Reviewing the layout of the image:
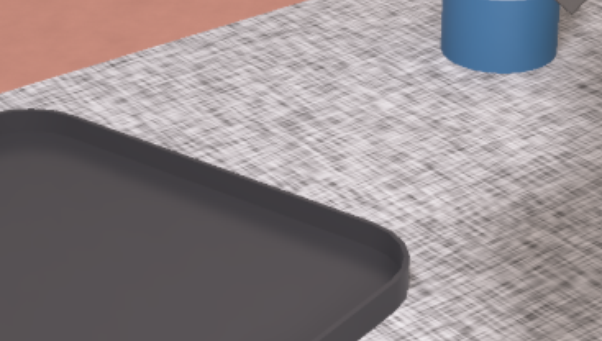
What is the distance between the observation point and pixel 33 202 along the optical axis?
765 mm

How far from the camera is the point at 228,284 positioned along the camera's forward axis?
0.705m

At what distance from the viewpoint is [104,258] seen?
28.50 inches

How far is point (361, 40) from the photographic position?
0.921m

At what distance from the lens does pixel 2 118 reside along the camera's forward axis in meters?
0.818
